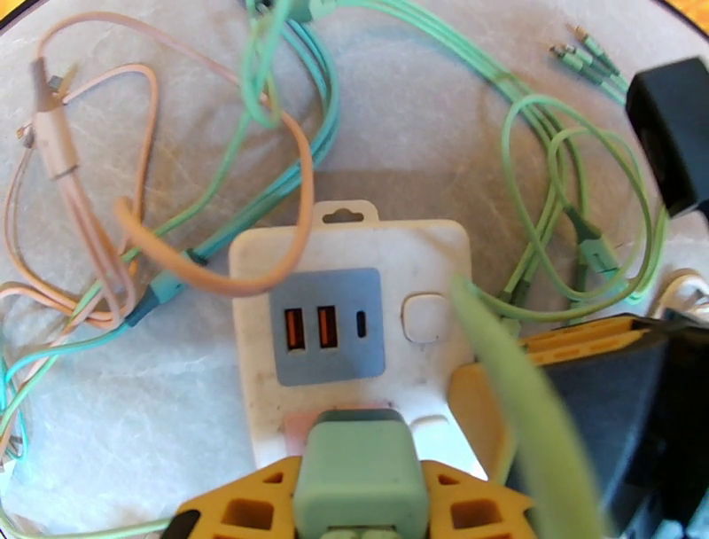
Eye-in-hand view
nearer the camera, the white plastic power strip at (346, 257) or the pale-green square plug at (360, 470) - the pale-green square plug
relative depth the spot at pixel (523, 105) wrt the spot at pixel (378, 230) - 0.037 m
the spot at pixel (598, 110) vs the spot at pixel (473, 324) nearer - the spot at pixel (473, 324)
measured depth of the spot at pixel (495, 66) - 0.148 m
